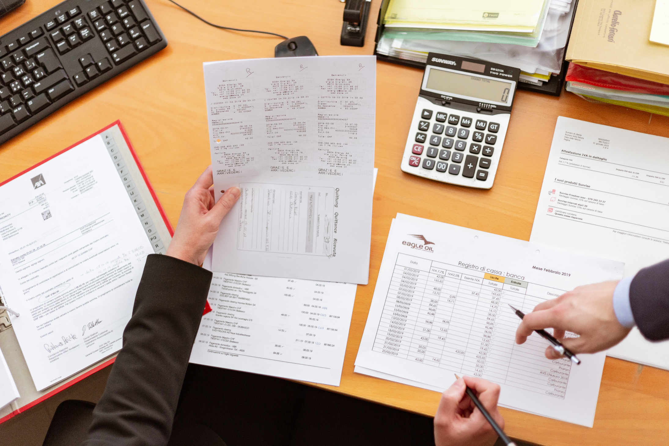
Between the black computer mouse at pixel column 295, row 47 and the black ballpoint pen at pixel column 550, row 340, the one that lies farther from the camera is the black computer mouse.
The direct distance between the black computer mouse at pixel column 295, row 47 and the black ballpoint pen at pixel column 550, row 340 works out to 48.0 centimeters.
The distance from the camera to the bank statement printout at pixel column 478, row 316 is 60.2 centimeters.
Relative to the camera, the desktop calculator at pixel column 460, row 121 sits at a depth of 62.5 centimeters.
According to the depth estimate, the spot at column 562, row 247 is 60.5 centimeters from the camera.
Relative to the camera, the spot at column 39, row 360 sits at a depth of 63.0 centimeters.
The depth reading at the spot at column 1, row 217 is 67.0 centimeters.
